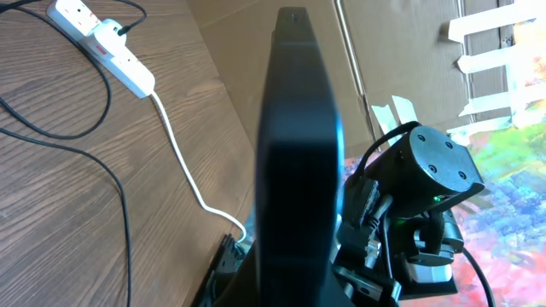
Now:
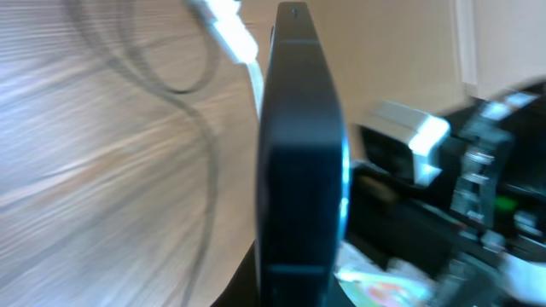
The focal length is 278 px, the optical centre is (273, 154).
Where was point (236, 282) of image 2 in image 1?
on the gripper
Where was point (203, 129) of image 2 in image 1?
[107, 172]
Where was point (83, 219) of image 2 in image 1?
out of view
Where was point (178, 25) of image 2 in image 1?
[64, 63]
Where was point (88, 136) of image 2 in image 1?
out of view
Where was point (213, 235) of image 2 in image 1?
[132, 286]
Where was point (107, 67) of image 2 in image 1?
out of view
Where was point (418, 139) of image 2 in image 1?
hidden
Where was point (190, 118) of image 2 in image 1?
[90, 163]
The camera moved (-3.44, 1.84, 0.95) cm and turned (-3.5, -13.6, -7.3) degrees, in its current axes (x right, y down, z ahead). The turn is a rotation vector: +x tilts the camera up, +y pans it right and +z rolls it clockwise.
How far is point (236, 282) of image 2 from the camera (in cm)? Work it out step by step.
In image 1: it moves with the camera, so can't triangulate
Depth by eye ≈ 6.8 cm
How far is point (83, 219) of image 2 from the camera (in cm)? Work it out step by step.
In image 1: out of view, so can't triangulate
Depth by eye ≈ 33.6 cm
